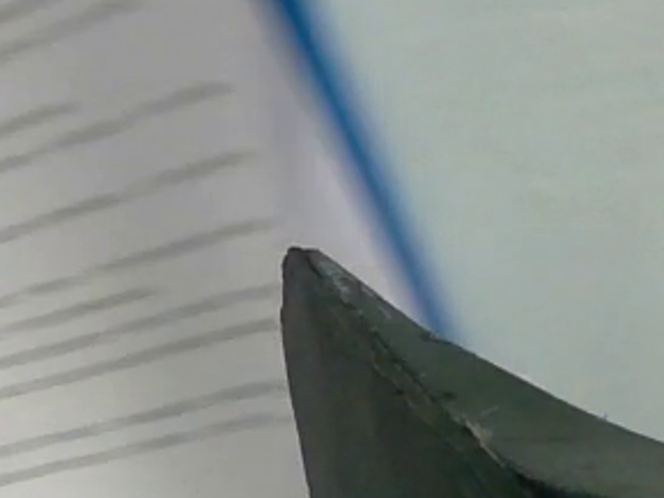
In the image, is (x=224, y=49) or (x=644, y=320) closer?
(x=224, y=49)

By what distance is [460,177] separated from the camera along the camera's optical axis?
23.9 cm

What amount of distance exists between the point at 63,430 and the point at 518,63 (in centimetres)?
15.5

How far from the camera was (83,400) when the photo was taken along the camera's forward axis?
269 millimetres

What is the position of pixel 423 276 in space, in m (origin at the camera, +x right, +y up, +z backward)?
(0.021, -0.006, -0.251)

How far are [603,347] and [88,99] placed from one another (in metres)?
0.137

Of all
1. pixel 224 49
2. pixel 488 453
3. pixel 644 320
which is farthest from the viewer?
pixel 644 320

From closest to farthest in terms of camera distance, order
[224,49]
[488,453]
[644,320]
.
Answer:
1. [488,453]
2. [224,49]
3. [644,320]

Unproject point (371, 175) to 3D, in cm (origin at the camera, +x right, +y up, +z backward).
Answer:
(0.8, 1.8, -23.9)

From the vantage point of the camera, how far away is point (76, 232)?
246 millimetres

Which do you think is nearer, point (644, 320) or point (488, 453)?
point (488, 453)

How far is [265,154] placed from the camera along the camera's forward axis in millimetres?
238

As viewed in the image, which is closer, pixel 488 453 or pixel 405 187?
pixel 488 453

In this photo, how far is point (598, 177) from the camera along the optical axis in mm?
239

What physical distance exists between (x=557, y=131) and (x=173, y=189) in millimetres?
89

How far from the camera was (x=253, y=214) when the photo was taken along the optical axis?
24.5 cm

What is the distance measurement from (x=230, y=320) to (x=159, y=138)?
0.053 m

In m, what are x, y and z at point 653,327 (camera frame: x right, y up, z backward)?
(0.073, -0.018, -0.256)

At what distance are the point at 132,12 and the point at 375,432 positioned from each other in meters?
0.147

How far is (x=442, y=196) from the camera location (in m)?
0.241

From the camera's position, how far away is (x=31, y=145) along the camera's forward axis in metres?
0.235

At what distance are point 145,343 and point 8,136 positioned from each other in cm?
6.6

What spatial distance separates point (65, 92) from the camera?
0.229 m
